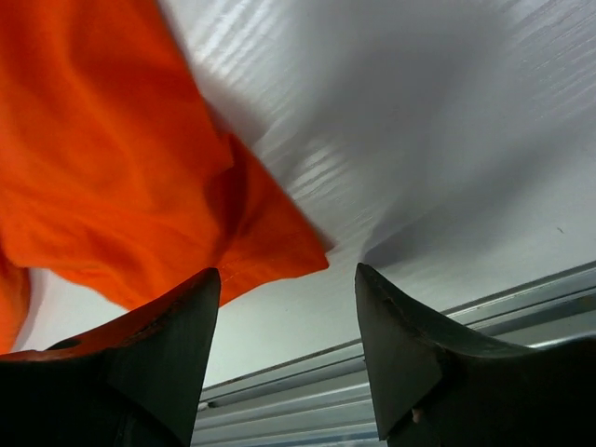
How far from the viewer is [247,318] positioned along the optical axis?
0.682 feet

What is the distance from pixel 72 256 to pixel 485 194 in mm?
180

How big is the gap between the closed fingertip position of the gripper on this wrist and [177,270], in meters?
0.054

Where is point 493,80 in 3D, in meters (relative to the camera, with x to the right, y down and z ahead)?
(0.051, -0.039, 0.096)

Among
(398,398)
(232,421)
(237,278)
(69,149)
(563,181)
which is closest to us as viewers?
(398,398)

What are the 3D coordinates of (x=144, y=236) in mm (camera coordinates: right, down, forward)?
(-68, 4, 161)

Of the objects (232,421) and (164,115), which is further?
(232,421)

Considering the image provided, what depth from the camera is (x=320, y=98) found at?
0.364 feet

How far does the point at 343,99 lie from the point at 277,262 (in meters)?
0.076

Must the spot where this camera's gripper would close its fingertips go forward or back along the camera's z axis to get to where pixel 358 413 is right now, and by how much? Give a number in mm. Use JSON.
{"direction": "forward", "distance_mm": 93}

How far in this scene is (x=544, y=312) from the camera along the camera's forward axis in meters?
0.152

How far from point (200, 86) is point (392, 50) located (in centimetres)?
6.0

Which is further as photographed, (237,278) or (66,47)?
(237,278)

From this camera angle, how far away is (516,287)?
146mm

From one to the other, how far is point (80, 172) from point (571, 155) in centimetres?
16.7

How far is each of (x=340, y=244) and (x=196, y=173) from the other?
6.3 centimetres

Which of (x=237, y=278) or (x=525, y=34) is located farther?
(x=237, y=278)

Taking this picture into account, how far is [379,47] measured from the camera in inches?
3.84

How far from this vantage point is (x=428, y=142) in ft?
0.368

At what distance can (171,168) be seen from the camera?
0.429 feet

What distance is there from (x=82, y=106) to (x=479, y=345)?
0.454ft

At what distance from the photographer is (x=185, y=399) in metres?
0.103

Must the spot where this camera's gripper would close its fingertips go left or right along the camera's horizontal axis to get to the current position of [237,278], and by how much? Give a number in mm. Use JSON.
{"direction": "left", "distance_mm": 24}

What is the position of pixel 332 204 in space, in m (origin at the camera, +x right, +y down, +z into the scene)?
(0.012, -0.008, 0.138)

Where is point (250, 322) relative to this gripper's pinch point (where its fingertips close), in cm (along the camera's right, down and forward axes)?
(-2.3, 3.6, 6.2)

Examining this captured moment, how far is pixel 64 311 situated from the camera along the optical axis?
0.858 ft

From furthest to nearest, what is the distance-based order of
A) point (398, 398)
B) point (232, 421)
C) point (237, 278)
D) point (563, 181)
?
point (232, 421), point (237, 278), point (563, 181), point (398, 398)
